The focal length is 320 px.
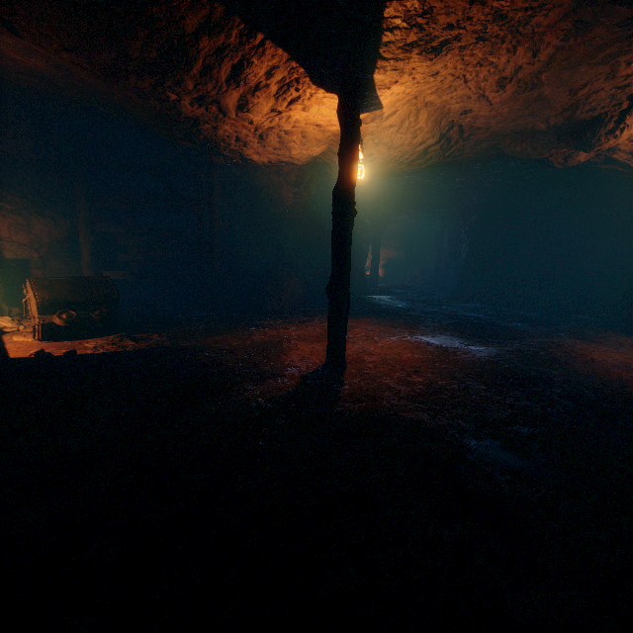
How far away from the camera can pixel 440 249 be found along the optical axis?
20188 mm

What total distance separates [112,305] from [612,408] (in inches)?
377

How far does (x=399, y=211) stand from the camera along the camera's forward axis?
17.4 m

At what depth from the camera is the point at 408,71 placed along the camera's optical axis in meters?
4.97

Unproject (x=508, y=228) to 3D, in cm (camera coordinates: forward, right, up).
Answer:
(1434, 872, 397)

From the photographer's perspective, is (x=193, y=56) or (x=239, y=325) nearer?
(x=193, y=56)

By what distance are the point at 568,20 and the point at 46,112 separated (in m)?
10.7

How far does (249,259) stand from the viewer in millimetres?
11516

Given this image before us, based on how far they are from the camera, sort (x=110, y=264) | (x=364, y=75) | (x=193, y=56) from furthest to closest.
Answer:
(x=110, y=264), (x=364, y=75), (x=193, y=56)

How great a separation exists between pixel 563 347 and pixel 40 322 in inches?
436

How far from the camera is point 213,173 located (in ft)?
30.9

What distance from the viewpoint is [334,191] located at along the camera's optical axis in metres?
5.31

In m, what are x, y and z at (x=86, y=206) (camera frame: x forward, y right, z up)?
(8.70, -6.32, 3.03)

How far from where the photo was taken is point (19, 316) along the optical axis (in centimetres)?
799

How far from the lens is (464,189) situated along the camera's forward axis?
1392 centimetres

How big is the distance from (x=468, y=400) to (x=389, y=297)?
409 inches

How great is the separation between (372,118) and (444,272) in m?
15.6

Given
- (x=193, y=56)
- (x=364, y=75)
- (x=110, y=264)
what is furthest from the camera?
(x=110, y=264)

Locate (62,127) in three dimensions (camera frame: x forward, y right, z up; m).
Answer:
(8.12, -6.51, 4.86)

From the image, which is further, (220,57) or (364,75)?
(364,75)

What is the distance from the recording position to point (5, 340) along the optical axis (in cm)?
642

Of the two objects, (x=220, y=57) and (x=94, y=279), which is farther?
(x=94, y=279)

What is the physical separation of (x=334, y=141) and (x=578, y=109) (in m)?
5.24
